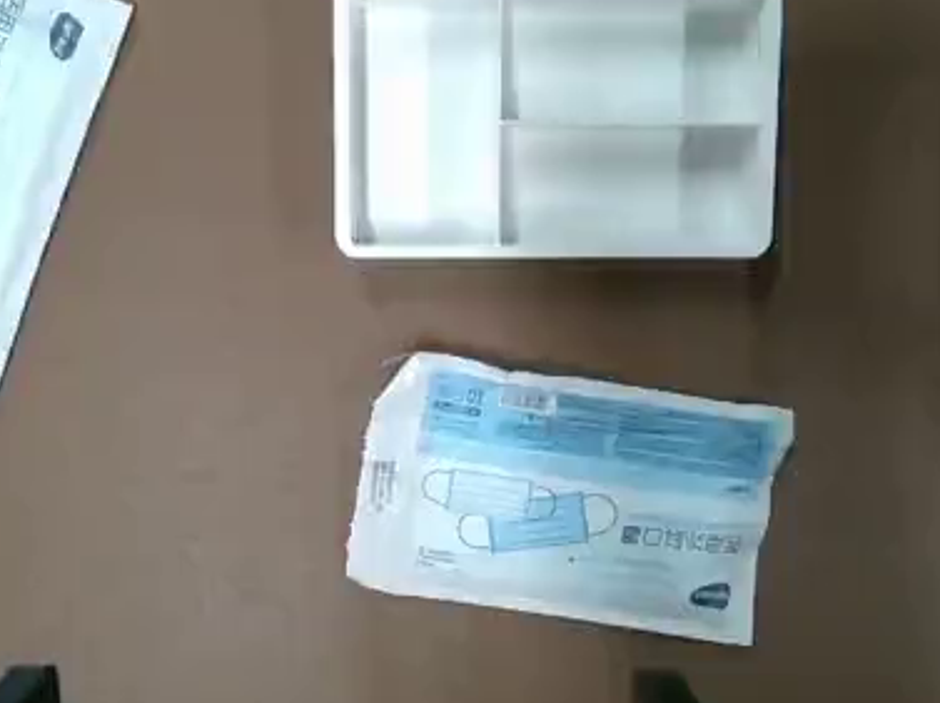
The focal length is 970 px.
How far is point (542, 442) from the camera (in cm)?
55.5
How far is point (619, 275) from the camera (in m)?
0.558
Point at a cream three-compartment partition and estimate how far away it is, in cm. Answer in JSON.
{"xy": [427, 118], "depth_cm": 54.6}
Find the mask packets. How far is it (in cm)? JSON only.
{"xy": [572, 497], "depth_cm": 55.9}
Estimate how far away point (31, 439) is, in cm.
57.2
